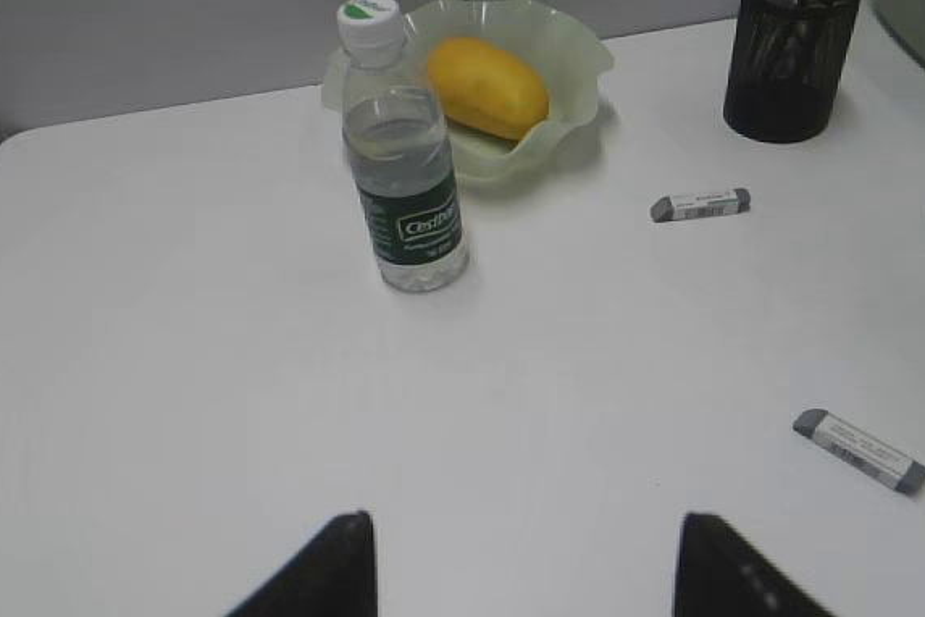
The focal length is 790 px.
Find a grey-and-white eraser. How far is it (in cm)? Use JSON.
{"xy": [840, 438], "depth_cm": 40.6}
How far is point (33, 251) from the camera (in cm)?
55.8
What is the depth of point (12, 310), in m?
0.518
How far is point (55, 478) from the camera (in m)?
0.429
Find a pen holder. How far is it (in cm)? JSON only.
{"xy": [790, 39], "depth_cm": 53.5}
